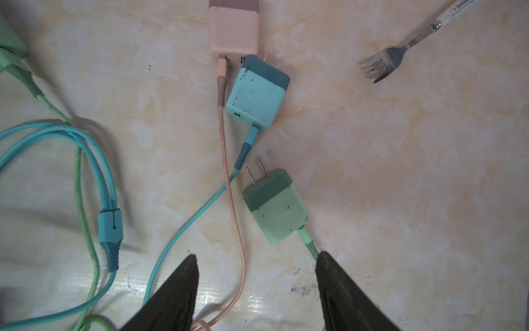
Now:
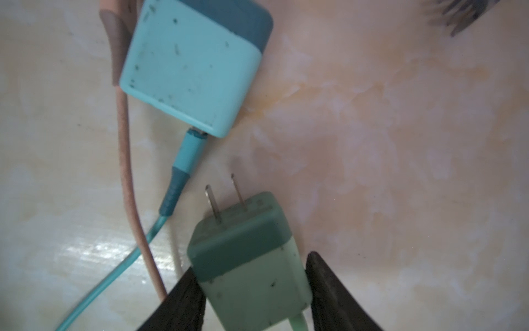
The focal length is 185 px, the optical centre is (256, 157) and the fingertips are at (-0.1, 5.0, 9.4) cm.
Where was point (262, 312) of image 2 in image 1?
[284, 223]
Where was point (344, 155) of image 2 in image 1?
[327, 143]
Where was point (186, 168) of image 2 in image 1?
[251, 142]
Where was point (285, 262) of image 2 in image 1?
[292, 194]
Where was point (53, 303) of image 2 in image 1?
[169, 226]
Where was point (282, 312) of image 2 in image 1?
[295, 223]
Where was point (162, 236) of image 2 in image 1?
[234, 182]
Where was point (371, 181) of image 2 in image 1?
[344, 158]
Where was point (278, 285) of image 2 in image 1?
[291, 207]
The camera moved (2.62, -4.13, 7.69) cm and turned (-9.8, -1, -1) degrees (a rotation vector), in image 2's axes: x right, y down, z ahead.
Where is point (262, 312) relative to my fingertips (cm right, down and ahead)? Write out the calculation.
Same point in image 1: (284, 223)
Lens distortion: small
Corrected for the turn = (284, 223) rotated by (9.8, 1, 1) degrees = (285, 190)
Shift in y = 190 - 312 = -122 px
Pixels from centre = 190 - 157 = 33 px
Depth = (focal length * move down - pixels from centre * move ahead) / shift = (185 * (-4.13) - 33 * 7.69) / (-122) = (-764.05 - 253.77) / (-122) = -1017.82 / (-122) = 8.3 cm
Right of the camera: about 0.2 cm
Down from the camera: about 6.5 cm
Offset = (right, down, depth) - fingertips = (0.2, 6.5, 8.3) - (-0.1, 5.0, 9.4) = (0.3, 1.5, -1.1) cm
Between the fingers? yes
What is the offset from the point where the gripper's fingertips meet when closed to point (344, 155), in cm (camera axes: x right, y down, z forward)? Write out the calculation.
Same point in image 1: (327, 143)
Lens distortion: small
Corrected for the turn = (327, 143) rotated by (9.8, 1, 1) degrees = (333, 112)
Shift in y = 112 - 155 = -43 px
Pixels from centre = 112 - 157 = -45 px
Depth = (focal length * move down - pixels from centre * move ahead) / shift = (185 * (-4.13) - (-45) * 7.69) / (-43) = (-764.05 - (-346.05)) / (-43) = -418 / (-43) = 9.7 cm
Right of the camera = (x - centre x) * depth / focal length = (344 - 256) * 9.7 / 185 = 4.6 cm
Down from the camera = (y - centre y) * depth / focal length = (155 - 157) * 9.7 / 185 = -0.1 cm
Offset = (right, down, depth) - fingertips = (4.6, -0.1, 9.7) - (-0.1, 5.0, 9.4) = (4.7, -5.1, 0.3) cm
Between the fingers? no
